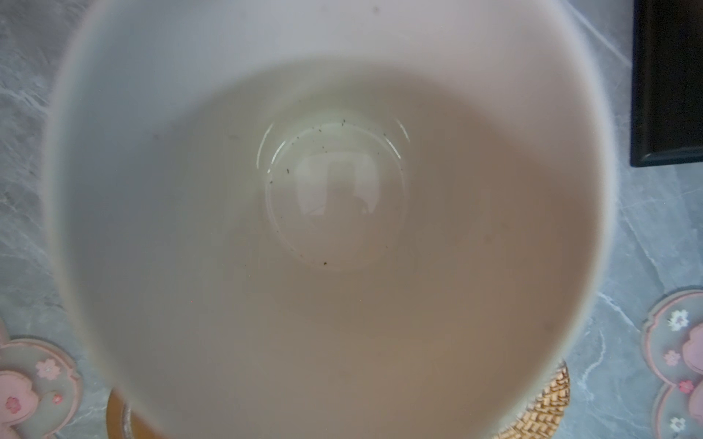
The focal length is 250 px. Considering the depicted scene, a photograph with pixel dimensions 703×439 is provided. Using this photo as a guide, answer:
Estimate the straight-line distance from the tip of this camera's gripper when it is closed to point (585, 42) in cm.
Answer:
22.8

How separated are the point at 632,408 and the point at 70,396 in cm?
40.0

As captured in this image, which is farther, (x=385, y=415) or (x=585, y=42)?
(x=585, y=42)

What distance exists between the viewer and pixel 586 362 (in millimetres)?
176

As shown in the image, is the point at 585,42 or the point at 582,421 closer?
the point at 585,42

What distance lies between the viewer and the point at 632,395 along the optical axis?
17.9cm

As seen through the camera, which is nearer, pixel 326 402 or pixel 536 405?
pixel 326 402

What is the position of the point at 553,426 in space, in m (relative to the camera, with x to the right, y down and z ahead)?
(0.148, 0.139, 0.173)

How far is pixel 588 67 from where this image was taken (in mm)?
157

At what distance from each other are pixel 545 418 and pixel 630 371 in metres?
0.070

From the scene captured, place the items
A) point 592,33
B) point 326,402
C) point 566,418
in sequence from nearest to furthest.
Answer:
point 326,402
point 592,33
point 566,418

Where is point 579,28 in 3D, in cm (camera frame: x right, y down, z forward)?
(15.0, -11.0, 15.6)

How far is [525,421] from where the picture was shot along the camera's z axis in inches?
6.81

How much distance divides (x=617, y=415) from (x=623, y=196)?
0.491 feet

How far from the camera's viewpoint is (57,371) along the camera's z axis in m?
0.168

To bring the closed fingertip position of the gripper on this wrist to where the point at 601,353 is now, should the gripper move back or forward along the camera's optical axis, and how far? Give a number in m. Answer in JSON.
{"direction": "forward", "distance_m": 0.081}

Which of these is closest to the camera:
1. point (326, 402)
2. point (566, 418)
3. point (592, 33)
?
point (326, 402)

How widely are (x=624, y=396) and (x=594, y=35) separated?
235 millimetres

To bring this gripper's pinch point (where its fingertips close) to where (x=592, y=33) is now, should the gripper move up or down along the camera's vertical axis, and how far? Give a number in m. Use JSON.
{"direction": "up", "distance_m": 0.159}

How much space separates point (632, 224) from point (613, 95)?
0.269ft

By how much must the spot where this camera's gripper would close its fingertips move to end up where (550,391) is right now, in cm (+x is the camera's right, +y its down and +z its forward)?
(14.5, 6.4, 7.7)

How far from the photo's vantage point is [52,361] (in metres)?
0.167

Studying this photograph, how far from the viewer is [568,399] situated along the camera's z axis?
6.75 inches

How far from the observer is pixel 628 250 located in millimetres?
169

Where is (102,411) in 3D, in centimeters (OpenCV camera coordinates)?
(-16.8, 12.9, 17.3)

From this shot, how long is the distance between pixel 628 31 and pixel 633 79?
0.028 m

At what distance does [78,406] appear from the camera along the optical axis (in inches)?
6.75
